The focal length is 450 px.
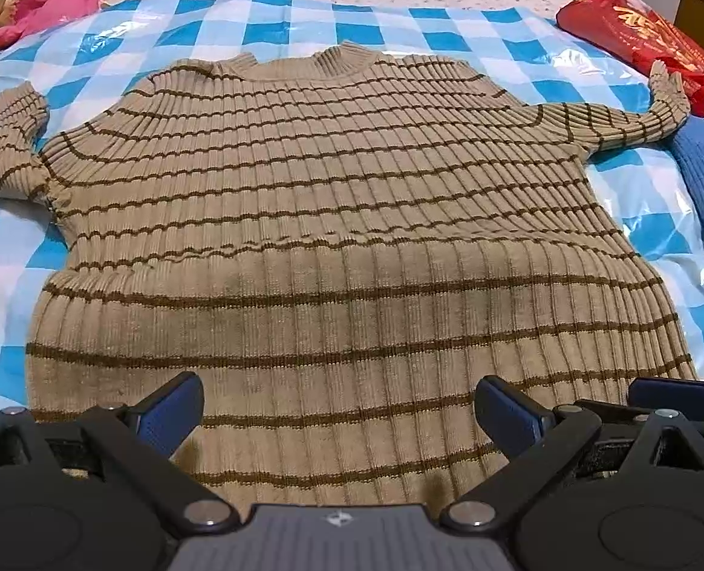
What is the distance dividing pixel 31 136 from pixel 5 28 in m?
0.519

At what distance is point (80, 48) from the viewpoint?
1.390ft

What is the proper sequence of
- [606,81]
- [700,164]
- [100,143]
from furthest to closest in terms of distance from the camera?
[606,81] → [700,164] → [100,143]

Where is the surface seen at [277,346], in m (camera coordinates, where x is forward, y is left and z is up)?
(0.191, 0.032, -0.026)

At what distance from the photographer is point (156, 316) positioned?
0.175 m

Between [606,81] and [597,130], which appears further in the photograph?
[606,81]

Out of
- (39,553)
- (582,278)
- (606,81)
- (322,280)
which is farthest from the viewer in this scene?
(606,81)

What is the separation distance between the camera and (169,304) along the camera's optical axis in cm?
17.9

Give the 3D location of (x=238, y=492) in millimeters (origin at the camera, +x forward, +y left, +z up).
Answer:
(155, 42, -79)

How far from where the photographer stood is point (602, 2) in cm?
57.9

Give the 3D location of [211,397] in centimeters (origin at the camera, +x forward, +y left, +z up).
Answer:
(18.0, 5.9, -4.7)

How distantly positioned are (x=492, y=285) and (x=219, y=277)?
125 mm

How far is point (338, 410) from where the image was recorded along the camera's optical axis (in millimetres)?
185

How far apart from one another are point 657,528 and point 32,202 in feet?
1.197

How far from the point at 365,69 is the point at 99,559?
42.9cm

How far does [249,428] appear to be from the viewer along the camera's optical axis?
17.5 cm

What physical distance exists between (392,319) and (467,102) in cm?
26.5

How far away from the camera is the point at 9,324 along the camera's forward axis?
200 millimetres

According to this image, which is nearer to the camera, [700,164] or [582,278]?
[582,278]

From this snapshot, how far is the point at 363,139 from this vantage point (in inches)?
12.57

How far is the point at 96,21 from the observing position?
44.5cm

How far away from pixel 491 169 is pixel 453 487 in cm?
22.6
